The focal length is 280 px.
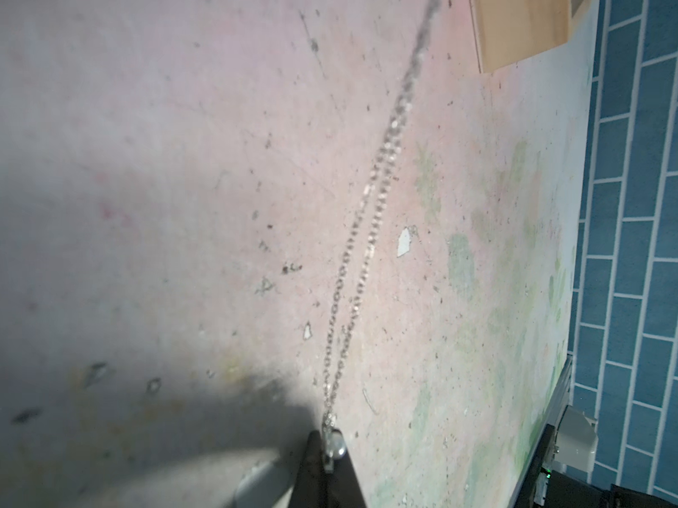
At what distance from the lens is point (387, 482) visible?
129 millimetres

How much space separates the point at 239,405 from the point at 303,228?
0.163 feet

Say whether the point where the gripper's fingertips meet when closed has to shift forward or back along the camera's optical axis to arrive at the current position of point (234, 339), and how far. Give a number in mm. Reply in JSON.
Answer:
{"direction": "back", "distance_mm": 20}

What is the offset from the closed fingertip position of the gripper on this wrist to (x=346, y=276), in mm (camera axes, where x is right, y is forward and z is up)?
(7, 9, 48)

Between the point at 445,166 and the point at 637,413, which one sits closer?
the point at 445,166

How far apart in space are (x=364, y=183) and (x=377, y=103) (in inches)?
1.11

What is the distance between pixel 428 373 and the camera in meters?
0.151

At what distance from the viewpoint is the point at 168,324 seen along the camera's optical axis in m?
0.061

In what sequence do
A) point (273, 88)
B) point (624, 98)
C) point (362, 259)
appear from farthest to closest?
point (624, 98) → point (362, 259) → point (273, 88)

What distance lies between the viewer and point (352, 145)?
100 mm

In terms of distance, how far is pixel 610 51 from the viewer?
0.491m

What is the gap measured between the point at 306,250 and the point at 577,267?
663 mm

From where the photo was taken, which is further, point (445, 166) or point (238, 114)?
point (445, 166)

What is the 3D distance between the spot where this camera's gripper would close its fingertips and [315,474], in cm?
2.3

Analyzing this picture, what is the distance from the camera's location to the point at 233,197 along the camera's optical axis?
0.070 meters

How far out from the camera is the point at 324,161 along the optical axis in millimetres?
91

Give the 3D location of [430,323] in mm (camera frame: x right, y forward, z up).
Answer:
(47, 149, -34)

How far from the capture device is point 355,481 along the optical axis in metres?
0.067

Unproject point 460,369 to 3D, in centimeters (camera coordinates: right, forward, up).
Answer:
(7.6, 18.1, -6.9)

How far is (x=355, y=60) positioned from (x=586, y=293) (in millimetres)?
667

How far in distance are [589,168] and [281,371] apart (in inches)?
25.83

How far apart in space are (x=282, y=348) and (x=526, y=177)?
10.23 inches

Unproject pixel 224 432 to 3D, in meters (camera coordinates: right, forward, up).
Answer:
(-0.030, 0.071, -0.044)

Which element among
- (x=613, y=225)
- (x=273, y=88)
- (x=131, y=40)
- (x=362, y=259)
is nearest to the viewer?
(x=131, y=40)

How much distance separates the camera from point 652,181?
480 mm

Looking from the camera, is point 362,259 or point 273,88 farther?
point 362,259

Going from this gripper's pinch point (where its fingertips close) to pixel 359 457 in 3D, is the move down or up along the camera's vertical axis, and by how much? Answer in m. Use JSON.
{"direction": "down", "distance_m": 0.022}
